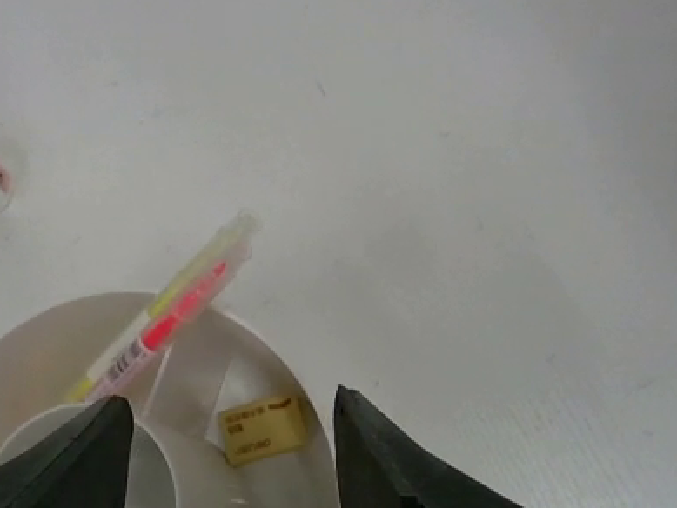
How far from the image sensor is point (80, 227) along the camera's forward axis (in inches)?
13.48

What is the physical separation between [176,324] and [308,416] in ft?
0.255

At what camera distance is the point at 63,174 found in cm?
35.5

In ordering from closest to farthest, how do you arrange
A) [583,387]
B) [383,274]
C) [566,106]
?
[583,387]
[383,274]
[566,106]

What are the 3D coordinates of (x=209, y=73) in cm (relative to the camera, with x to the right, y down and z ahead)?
(-6.8, -9.5, 36.7)

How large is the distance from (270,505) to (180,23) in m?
0.262

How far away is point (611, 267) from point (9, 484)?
0.279 m

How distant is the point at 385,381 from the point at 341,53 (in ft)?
0.561

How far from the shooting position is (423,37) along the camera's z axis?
14.28 inches

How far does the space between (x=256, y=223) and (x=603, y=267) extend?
0.512 ft

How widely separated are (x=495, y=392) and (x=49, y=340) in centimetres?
18.2

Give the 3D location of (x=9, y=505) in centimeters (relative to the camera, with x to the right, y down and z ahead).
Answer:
(-4.1, 3.1, 7.9)

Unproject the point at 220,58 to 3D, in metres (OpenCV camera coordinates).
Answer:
(-0.063, -0.103, 0.370)

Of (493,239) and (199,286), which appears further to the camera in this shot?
(493,239)

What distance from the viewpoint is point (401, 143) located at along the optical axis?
13.49 inches

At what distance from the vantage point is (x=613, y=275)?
311 mm

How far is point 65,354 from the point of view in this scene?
242 mm

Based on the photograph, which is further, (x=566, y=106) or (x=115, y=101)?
(x=115, y=101)

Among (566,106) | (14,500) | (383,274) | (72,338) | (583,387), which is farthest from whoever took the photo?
(566,106)

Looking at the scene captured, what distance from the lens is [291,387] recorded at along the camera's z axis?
0.262 meters

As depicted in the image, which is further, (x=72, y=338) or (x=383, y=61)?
(x=383, y=61)

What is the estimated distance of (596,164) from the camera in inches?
12.99

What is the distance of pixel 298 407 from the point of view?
0.852 feet
